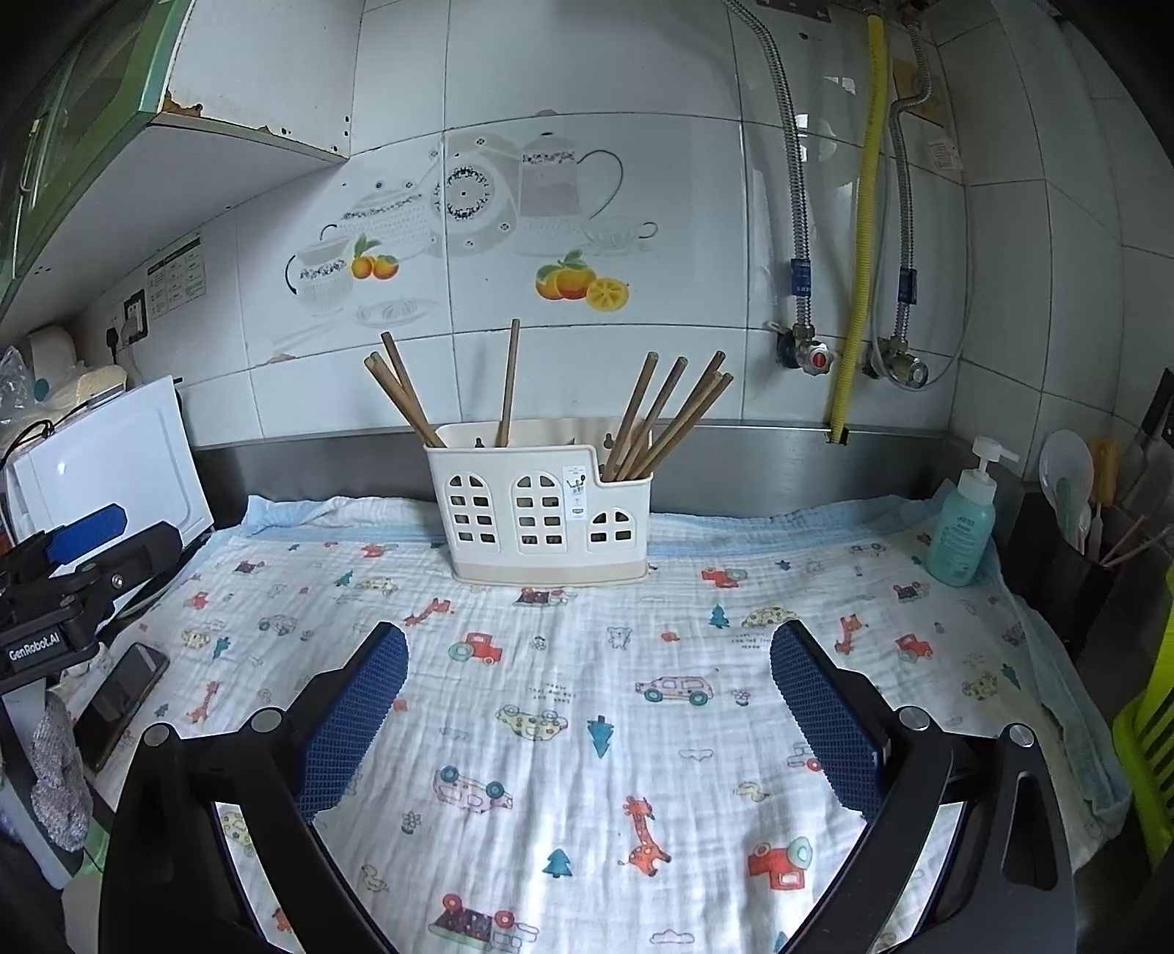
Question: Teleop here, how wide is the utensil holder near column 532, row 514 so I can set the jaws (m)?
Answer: approximately 0.19 m

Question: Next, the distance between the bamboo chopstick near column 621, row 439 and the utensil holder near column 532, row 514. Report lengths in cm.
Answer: approximately 10 cm

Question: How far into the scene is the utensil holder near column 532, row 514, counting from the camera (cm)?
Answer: approximately 39 cm

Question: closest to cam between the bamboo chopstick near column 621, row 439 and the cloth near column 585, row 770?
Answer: the cloth

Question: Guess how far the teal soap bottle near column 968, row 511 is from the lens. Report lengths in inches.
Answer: approximately 13 in

